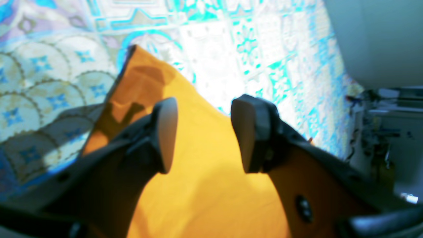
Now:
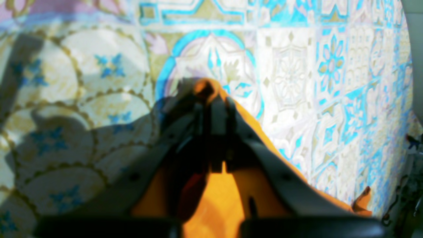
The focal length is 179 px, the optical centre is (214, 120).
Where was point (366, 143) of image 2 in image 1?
[299, 103]
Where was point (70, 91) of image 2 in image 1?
[65, 72]
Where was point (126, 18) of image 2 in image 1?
[88, 28]
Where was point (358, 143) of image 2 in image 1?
[291, 103]
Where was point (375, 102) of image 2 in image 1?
[297, 71]
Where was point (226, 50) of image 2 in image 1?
[159, 42]
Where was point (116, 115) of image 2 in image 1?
[95, 86]
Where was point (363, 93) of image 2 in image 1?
[283, 64]
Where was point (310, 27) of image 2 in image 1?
[221, 21]
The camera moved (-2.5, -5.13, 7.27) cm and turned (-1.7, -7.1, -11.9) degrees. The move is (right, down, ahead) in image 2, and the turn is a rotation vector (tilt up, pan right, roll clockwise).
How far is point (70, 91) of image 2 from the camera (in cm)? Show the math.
In image 1: (65, 72)
Lens distortion: small
Corrected for the turn = (65, 72) rotated by (1.7, 7.1, 11.9) degrees = (110, 45)
Shift in y = 45 - 91 = -46 px
Pixels from centre = 45 - 120 = -75 px
Depth = (focal length * move down - pixels from centre * move ahead) / shift = (179 * (-5.13) - (-75) * 7.27) / (-46) = (-918.27 - (-545.25)) / (-46) = -373.02 / (-46) = 8.1 cm
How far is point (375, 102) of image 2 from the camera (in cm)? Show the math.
In image 1: (297, 71)
Lens distortion: small
Corrected for the turn = (297, 71) rotated by (1.7, 7.1, 11.9) degrees = (336, 84)
Shift in x = 336 - 375 = -39 px
Pixels from centre = 336 - 214 = 122 px
Depth = (focal length * move right - pixels from centre * move ahead) / shift = (179 * (-2.5) - 122 * 7.27) / (-39) = (-447.5 - 886.94) / (-39) = -1334.44 / (-39) = 34.2 cm
